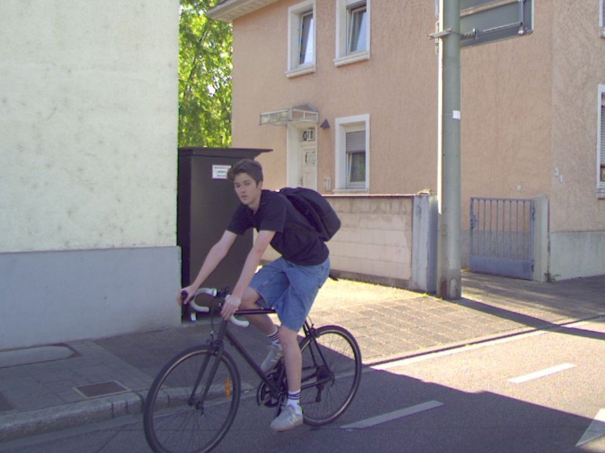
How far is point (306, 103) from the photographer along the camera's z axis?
17.7 metres

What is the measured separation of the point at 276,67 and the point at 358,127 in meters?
3.92

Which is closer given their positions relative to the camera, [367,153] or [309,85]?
[367,153]

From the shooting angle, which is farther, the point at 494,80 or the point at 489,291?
the point at 494,80

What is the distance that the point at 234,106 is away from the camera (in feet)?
68.8

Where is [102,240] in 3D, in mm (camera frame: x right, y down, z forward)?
(-2063, 136, 6845)

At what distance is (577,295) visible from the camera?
1031 cm

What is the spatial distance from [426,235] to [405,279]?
2.61 ft

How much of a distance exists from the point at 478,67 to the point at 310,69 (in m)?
5.71

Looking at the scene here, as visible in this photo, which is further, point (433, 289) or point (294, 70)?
point (294, 70)

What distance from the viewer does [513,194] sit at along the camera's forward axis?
12.6m

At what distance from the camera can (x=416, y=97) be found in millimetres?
14521

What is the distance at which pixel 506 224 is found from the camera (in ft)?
41.0

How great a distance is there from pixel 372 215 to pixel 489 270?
3.28 meters

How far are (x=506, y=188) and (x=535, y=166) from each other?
0.79 m

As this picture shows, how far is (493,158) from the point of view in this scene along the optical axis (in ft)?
42.4

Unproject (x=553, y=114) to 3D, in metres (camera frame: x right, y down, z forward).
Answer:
(4.74, -2.04, 11.84)

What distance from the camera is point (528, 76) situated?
1219cm

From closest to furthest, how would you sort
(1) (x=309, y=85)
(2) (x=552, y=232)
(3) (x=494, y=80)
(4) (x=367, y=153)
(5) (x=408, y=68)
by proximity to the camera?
1. (2) (x=552, y=232)
2. (3) (x=494, y=80)
3. (5) (x=408, y=68)
4. (4) (x=367, y=153)
5. (1) (x=309, y=85)

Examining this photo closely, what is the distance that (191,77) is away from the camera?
28423 mm

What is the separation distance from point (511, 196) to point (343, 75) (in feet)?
20.5

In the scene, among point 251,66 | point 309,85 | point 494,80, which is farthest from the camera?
point 251,66

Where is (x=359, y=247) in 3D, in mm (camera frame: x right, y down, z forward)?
(1010, 344, 11112)
